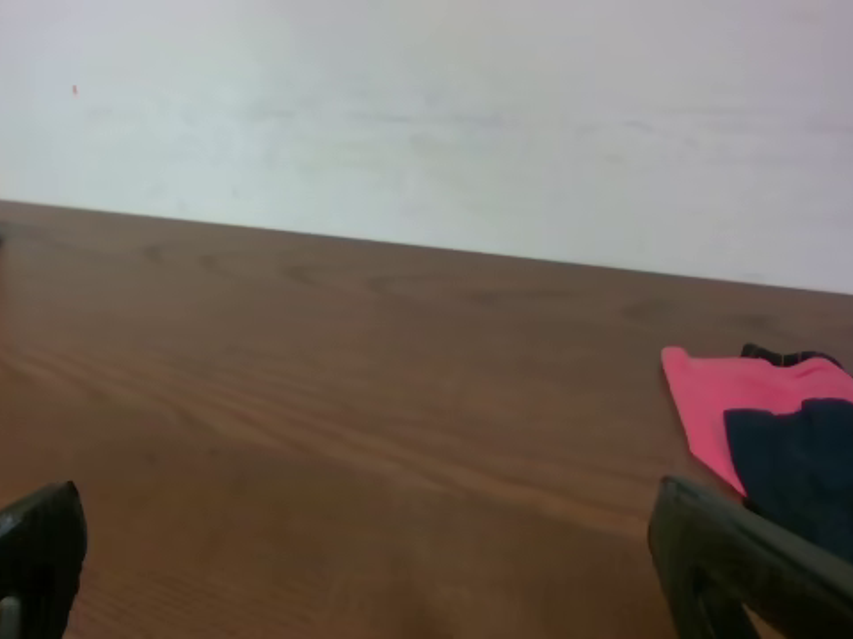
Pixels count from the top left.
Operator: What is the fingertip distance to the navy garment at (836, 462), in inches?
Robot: Something like 13.6in.
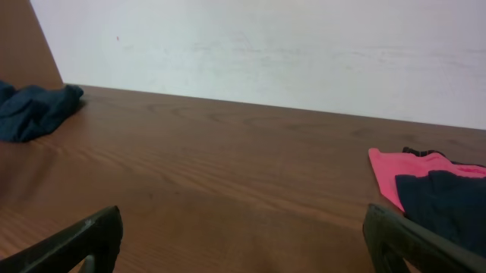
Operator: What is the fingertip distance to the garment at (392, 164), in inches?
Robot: Something like 15.5in.
